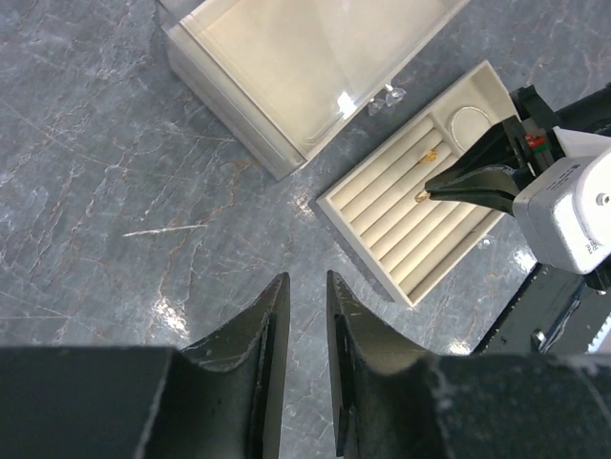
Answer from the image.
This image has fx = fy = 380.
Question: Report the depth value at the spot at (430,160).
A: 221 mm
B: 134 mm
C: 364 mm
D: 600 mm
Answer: C

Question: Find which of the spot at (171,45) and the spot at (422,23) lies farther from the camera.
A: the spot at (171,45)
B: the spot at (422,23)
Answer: B

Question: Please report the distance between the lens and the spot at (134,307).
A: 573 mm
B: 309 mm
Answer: B

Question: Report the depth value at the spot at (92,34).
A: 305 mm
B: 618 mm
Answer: A

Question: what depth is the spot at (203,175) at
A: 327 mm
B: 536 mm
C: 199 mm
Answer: A

